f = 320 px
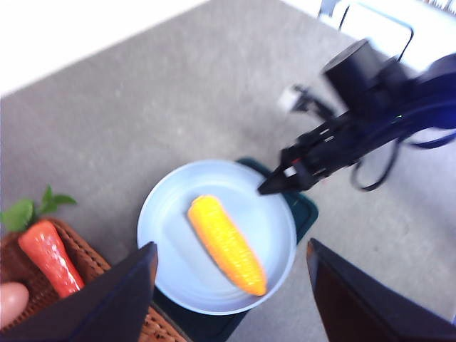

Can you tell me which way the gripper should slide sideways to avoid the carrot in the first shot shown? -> right
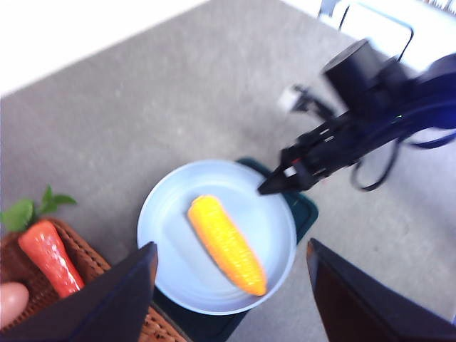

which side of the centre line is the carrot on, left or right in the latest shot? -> left
